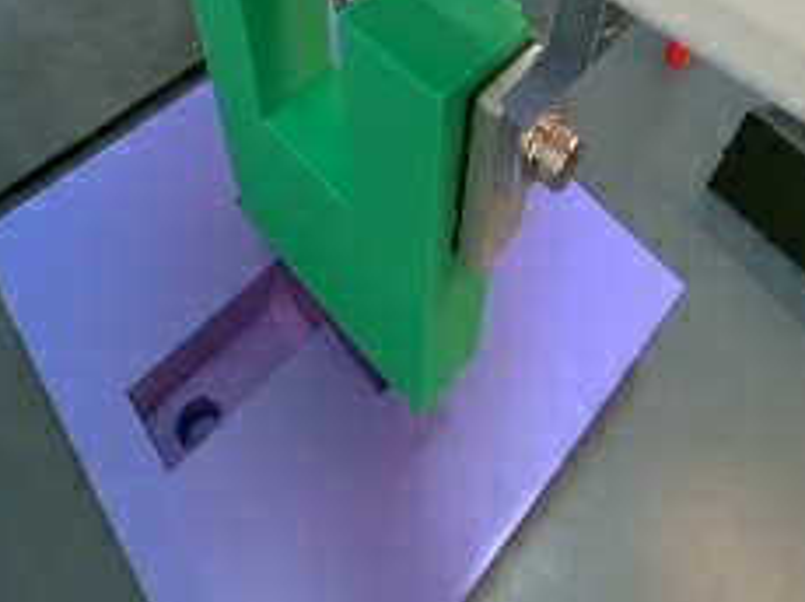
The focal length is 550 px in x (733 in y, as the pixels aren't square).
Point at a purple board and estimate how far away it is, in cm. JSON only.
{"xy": [299, 565], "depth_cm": 19.4}
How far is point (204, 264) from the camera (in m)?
0.245
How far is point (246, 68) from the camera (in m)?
0.162
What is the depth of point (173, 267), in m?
0.243
